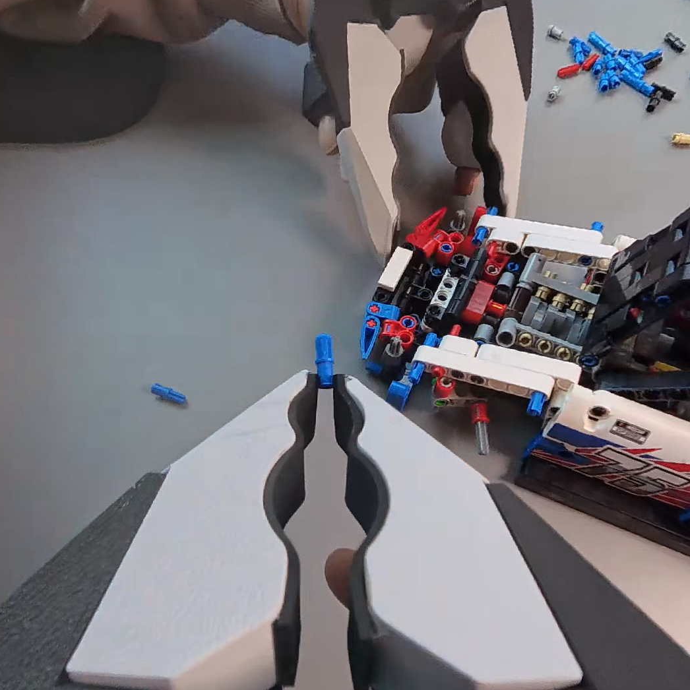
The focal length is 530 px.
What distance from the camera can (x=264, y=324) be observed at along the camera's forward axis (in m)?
0.267

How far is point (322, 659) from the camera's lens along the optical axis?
0.183 meters

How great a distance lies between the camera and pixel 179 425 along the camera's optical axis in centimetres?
23.4

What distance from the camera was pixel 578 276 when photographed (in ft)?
0.805

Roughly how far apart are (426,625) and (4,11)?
411mm

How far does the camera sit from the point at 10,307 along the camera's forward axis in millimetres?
266

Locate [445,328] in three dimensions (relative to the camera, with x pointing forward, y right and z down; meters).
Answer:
(0.238, 0.044, -0.004)

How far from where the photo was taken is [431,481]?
0.092 metres

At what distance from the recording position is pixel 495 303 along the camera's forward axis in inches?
9.60

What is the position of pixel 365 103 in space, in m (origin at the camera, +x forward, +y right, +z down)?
(0.255, 0.008, -0.102)

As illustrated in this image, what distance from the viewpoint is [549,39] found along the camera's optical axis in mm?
406

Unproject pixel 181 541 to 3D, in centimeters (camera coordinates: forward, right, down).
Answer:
(7.8, -2.5, 3.1)

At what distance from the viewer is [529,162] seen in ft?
1.107
